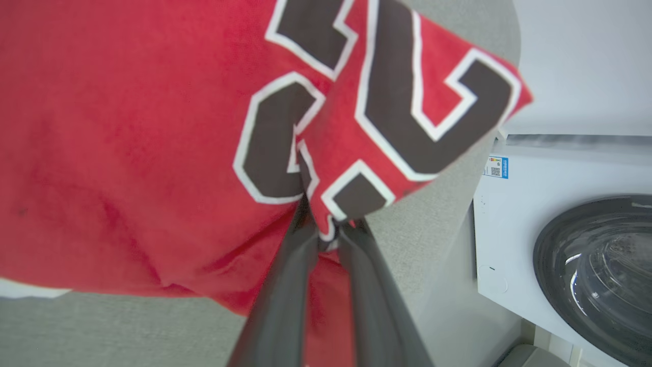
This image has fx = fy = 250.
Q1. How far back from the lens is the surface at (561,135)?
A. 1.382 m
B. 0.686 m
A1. B

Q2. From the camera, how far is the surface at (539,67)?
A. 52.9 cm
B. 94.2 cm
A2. A

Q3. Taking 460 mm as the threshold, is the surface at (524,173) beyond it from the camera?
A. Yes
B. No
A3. A

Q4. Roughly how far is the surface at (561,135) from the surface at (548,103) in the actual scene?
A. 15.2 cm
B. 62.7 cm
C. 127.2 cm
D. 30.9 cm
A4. A

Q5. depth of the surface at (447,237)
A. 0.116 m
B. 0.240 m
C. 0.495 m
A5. B

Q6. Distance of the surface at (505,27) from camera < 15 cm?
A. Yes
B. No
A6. B

